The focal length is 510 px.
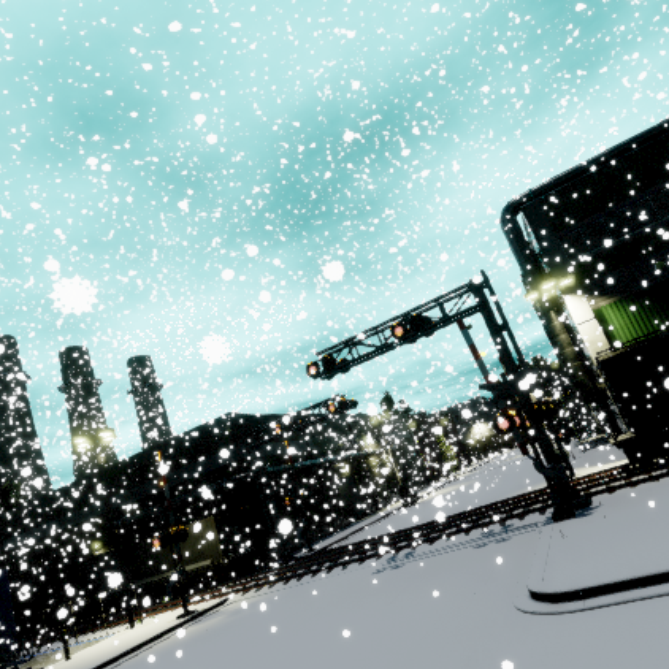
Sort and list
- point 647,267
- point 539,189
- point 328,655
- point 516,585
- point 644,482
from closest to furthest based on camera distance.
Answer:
point 328,655 < point 516,585 < point 644,482 < point 647,267 < point 539,189

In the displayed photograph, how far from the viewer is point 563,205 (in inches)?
1157

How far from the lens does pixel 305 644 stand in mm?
12492

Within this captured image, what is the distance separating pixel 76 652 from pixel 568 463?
2328cm

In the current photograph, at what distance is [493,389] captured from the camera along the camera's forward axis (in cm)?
1809

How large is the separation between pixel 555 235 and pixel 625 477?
1419 cm

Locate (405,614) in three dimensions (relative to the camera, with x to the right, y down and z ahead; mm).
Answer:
(1735, 7049, 12388)

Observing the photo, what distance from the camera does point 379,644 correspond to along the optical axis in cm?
1069

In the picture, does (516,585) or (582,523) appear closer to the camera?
(516,585)

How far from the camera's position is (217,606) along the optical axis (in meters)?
23.1

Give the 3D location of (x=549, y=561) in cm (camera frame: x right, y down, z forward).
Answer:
(507, 545, 1198)

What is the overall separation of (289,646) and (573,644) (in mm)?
7762

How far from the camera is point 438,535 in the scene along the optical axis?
21016mm

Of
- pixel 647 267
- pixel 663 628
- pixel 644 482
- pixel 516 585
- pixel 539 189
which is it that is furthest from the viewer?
pixel 539 189

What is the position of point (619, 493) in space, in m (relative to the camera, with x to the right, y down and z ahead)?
(9.98, 5.71, 18.04)

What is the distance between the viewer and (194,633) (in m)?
18.9

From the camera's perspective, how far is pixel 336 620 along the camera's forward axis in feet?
45.6

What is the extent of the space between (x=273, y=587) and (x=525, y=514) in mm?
11960

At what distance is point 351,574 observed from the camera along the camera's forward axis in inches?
817

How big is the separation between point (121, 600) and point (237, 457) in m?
12.0

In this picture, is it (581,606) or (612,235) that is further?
(612,235)

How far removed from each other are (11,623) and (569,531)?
30748mm
